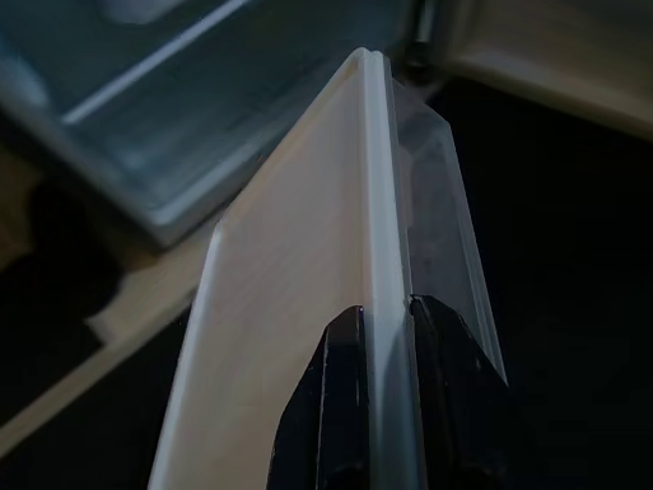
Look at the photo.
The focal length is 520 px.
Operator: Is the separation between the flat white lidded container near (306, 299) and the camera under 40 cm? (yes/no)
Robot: yes
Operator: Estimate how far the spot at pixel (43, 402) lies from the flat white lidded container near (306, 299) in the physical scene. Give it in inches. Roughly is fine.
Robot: About 26 in, straight-line.
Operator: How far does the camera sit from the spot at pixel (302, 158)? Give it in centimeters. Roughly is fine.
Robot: About 22 cm from the camera.
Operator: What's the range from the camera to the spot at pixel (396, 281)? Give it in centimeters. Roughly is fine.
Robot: I'd say 11 cm.
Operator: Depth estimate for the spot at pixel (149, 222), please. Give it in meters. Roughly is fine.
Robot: Approximately 0.64 m.
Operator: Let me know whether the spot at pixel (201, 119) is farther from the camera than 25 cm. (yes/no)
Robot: yes
